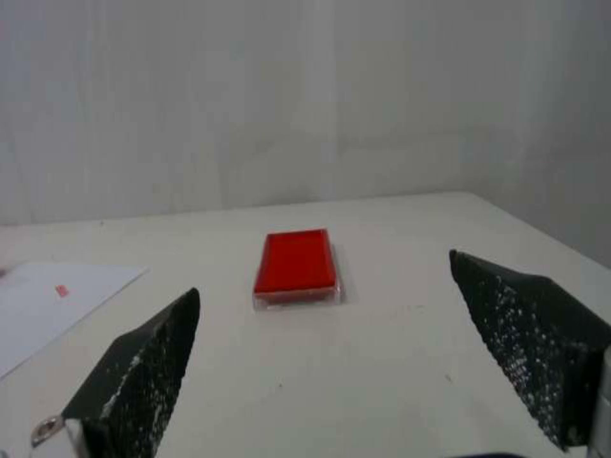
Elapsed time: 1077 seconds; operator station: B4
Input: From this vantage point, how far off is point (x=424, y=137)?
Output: about 58.4 cm
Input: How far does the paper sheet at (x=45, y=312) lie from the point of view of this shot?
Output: about 33.0 cm
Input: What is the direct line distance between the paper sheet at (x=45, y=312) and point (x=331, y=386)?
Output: about 31.8 cm
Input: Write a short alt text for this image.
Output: A red rectangular object with a clear edge sits on a pale tabletop between two black gripper fingers.
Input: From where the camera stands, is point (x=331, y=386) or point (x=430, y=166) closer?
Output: point (x=331, y=386)
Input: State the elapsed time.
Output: 1077 seconds
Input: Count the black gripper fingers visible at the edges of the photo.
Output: There are two black gripper fingers.
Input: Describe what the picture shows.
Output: The picture shows a pale table against a light grey wall, with a red rectangular object near the middle, a white sheet on the left, and two dark gripper fingers in the foreground.
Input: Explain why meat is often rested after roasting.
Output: Resting lets the juices settle back through the meat, so less runs out when it is carved.
